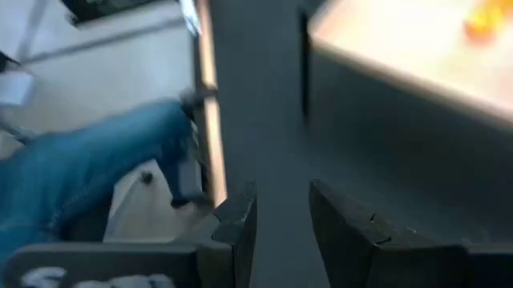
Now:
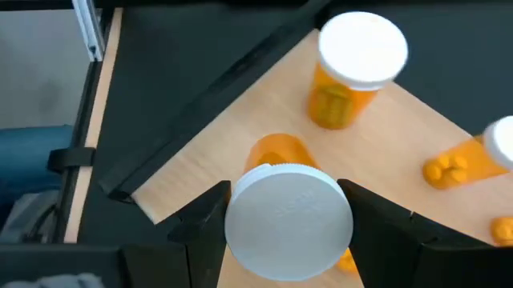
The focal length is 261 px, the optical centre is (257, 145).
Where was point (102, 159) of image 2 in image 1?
[223, 92]
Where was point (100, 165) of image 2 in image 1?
[223, 96]
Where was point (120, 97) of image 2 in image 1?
[223, 50]
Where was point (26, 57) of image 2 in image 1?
[87, 97]
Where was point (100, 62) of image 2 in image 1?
[200, 32]
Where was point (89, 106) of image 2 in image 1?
[201, 61]
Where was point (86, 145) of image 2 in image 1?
[207, 86]
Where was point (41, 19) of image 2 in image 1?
[93, 65]
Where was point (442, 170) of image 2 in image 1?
out of view
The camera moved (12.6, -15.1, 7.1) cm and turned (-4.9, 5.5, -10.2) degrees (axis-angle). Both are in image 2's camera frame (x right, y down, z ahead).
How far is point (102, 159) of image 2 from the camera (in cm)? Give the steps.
Match in image 1: (223, 92)
Lens distortion: small
With the camera's turn undone = (223, 92) rotated by (4.9, -5.5, 10.2) degrees = (209, 60)
Disparity in x = 209 - 102 = 107 px
Pixels from centre = 209 - 257 = -48 px
Depth = (focal length * move right - pixels from centre * move ahead) / disparity = (261 * 12.6 - (-48) * 7.1) / 107 = (3288.6 - (-340.8)) / 107 = 3629.4 / 107 = 33.9 cm
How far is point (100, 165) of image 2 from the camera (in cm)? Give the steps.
Match in image 1: (223, 96)
Lens distortion: small
With the camera's turn undone = (223, 96) rotated by (4.9, -5.5, 10.2) degrees = (208, 64)
Disparity in x = 208 - 100 = 108 px
Pixels from centre = 208 - 257 = -49 px
Depth = (focal length * move right - pixels from centre * move ahead) / disparity = (261 * 12.6 - (-49) * 7.1) / 108 = (3288.6 - (-347.9)) / 108 = 3636.5 / 108 = 33.7 cm
